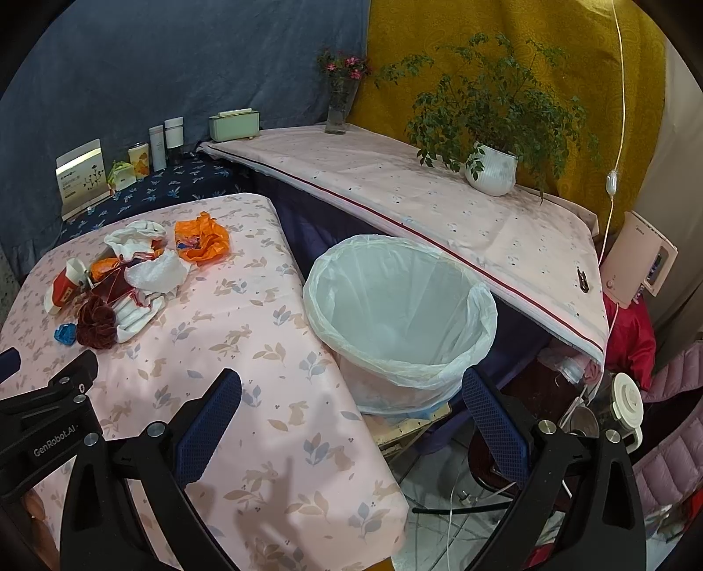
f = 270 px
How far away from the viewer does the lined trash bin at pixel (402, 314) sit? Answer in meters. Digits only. 0.505
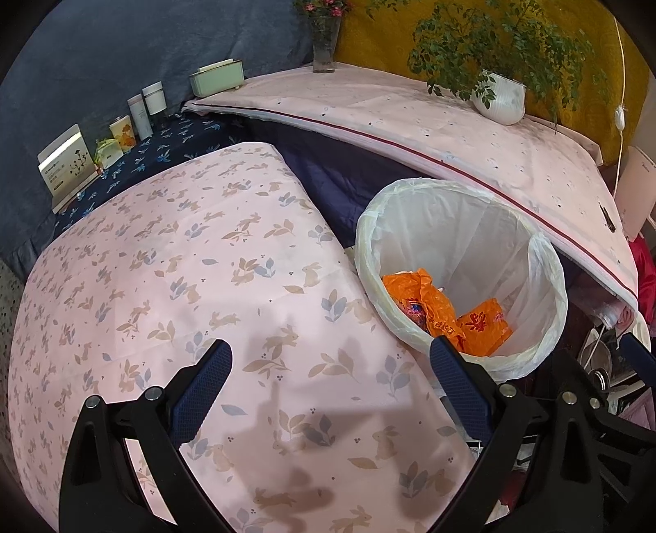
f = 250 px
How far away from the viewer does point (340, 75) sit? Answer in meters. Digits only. 0.785
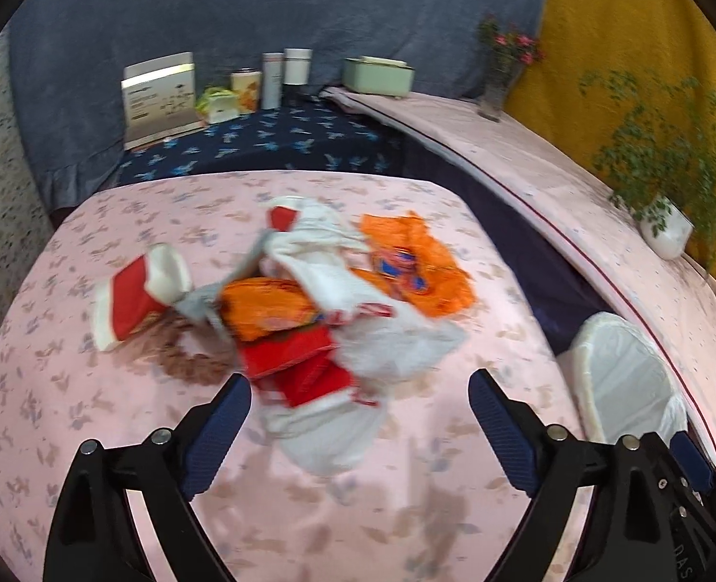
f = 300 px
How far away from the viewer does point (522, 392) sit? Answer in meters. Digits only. 0.222
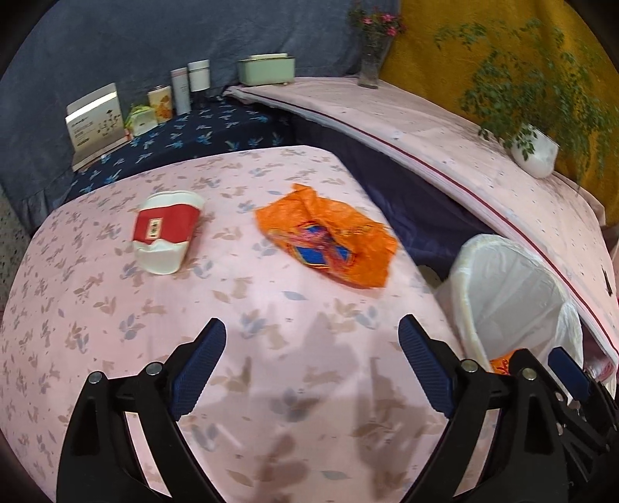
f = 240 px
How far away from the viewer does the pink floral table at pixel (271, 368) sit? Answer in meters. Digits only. 0.164
